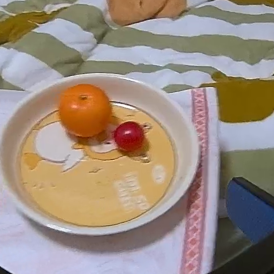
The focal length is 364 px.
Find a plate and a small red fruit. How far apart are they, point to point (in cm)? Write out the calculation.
Plate: at (158, 144), depth ≈ 37.8 cm
Small red fruit: at (129, 135), depth ≈ 36.2 cm
Offset in the image plane ≈ 3.4 cm
Depth offset = 37.8 - 36.2 = 1.6 cm
Total distance = √(offset in the image plane² + depth offset²) = √(3.4² + 1.6²) = 3.8 cm
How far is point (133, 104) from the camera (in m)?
0.416
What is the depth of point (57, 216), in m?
0.319
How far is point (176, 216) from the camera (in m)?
0.320
